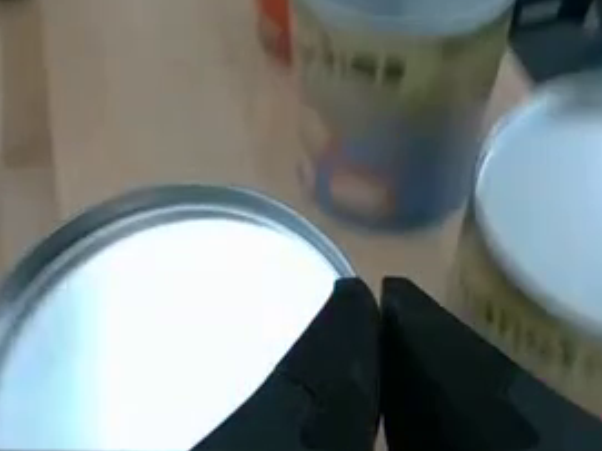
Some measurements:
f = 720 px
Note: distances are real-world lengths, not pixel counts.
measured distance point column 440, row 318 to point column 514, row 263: 6.6 centimeters.
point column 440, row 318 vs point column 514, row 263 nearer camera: Point column 440, row 318.
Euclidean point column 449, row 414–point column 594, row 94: 13.1 centimeters.
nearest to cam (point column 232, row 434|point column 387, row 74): Point column 232, row 434.
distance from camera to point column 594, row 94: 17.5 centimeters.
